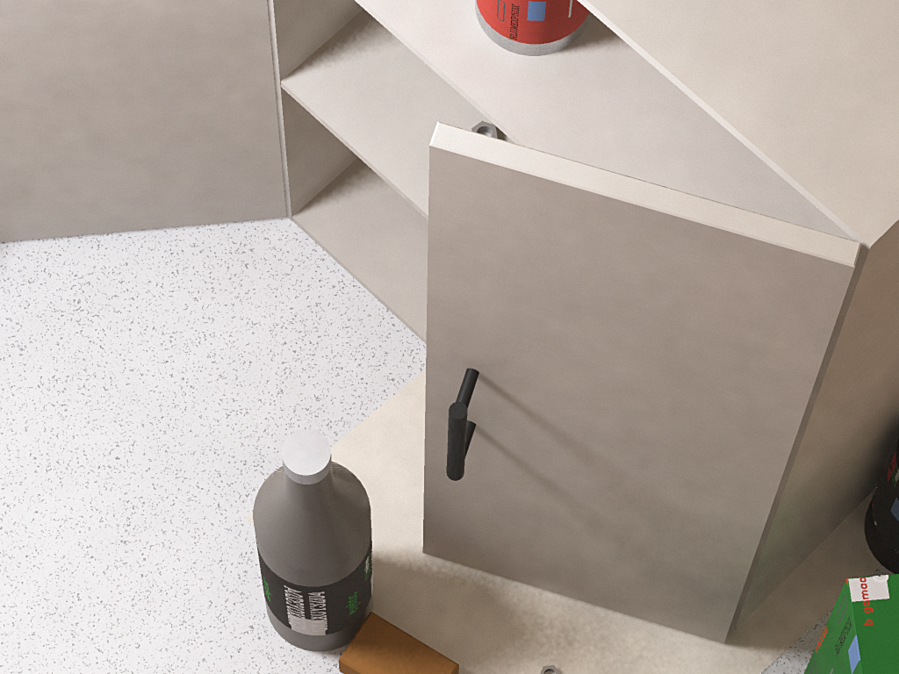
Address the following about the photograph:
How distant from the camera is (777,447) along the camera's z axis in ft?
5.602

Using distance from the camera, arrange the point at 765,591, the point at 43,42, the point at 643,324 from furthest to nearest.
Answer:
the point at 765,591 → the point at 43,42 → the point at 643,324

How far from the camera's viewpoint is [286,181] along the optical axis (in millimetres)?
2129

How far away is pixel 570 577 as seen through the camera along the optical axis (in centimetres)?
204.0

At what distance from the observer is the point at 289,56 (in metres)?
1.963

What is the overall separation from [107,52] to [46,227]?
270 mm

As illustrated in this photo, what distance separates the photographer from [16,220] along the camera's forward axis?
2.146 m

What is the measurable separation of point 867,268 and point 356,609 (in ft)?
2.029

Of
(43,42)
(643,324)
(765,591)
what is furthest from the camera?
(765,591)

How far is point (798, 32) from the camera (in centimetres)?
151.2

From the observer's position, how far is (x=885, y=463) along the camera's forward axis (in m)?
2.065

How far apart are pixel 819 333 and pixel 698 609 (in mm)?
507

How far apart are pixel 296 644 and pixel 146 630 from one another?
0.348ft

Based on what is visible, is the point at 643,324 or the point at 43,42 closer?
the point at 643,324

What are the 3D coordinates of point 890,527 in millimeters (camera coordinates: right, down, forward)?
(302, 131, 2033)

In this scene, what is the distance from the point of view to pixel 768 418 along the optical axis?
65.84 inches

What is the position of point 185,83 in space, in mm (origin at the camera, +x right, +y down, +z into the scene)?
(-176, -169, 1976)

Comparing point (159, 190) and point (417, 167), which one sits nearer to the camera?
point (417, 167)

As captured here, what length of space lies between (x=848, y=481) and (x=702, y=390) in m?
0.351

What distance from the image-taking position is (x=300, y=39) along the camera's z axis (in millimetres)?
1958

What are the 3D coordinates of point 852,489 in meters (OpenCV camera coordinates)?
(0.275, 0.104, 2.027)

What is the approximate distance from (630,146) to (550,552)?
37.9cm
